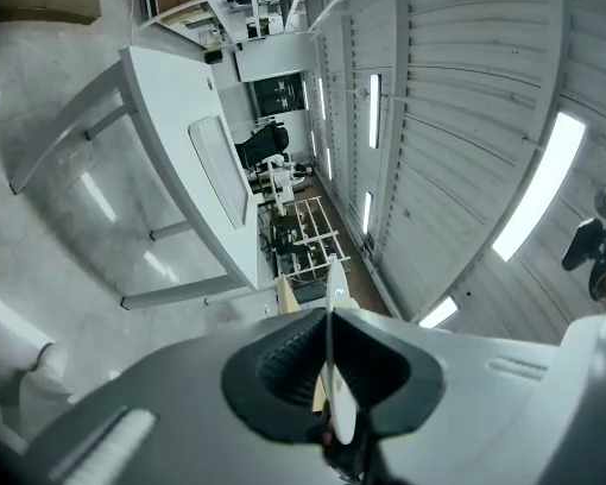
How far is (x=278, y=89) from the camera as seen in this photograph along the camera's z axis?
337.1cm

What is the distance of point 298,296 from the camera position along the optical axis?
3.738 meters

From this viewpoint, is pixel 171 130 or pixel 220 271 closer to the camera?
pixel 171 130

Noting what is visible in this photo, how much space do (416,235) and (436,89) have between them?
206.7cm

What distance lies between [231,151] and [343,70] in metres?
3.687

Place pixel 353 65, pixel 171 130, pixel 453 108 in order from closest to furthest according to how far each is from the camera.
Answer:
pixel 171 130
pixel 453 108
pixel 353 65

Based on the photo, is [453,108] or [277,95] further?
[277,95]

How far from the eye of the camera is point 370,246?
4065mm

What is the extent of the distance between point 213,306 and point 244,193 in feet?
4.000

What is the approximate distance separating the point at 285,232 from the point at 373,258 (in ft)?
7.015

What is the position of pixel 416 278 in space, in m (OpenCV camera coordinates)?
(1.985, 0.689, 2.805)

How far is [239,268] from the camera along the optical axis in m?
0.561

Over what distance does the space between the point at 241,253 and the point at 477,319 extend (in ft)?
8.633

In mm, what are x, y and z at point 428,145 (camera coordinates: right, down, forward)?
(1489, -1157, 1653)

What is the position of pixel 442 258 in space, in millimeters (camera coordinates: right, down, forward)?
(1865, 260, 2006)

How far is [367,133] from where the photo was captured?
115.69 inches

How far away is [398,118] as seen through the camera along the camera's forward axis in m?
1.838

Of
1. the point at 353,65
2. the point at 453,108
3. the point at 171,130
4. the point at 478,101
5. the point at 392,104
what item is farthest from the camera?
the point at 353,65

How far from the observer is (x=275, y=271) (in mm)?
4191

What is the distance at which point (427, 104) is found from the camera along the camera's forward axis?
137.9 centimetres

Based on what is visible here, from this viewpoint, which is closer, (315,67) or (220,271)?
(220,271)

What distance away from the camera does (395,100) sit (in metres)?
1.668

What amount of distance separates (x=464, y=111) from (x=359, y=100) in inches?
93.04
